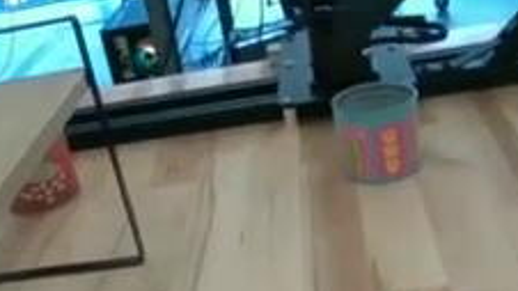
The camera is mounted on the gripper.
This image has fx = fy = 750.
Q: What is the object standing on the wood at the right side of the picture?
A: It is a round, greyish-teal can with a pink and yellow label.
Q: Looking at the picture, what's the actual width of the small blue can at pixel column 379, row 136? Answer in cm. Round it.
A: 6
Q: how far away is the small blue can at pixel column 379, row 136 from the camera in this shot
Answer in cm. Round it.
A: 55
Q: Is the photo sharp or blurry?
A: The photo is blurry, with soft edges and little fine detail.
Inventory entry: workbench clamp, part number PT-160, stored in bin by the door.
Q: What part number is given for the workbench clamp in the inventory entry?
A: PT-160
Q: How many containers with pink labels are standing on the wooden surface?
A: There is one container with a pink label.
